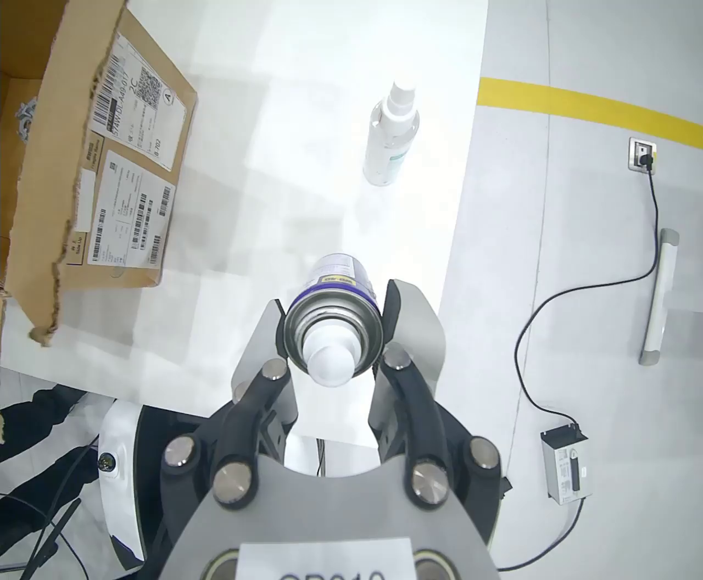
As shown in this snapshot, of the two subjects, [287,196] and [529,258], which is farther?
[529,258]

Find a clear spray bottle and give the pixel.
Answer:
(392, 135)

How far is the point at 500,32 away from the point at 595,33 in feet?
1.20

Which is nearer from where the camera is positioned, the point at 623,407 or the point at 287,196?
the point at 287,196

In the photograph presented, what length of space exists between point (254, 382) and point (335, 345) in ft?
0.10

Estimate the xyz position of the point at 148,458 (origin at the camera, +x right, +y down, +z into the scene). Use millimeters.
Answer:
(-481, 407, 655)

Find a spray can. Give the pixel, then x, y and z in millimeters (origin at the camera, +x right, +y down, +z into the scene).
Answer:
(335, 323), at (-3, 12, 104)

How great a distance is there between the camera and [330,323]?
0.10 m

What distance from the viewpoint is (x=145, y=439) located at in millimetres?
656

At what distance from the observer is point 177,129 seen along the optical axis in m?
0.28

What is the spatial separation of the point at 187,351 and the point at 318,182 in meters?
0.25

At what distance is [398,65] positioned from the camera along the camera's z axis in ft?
0.94

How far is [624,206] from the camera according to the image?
809 mm

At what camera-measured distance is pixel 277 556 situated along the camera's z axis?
0.05 m

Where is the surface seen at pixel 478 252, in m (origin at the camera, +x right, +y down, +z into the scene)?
(0.423, -0.124, 0.828)

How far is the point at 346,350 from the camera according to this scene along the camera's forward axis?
9.8cm

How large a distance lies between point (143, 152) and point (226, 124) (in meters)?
0.10

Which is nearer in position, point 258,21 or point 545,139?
point 258,21

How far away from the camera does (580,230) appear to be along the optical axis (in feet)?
2.66
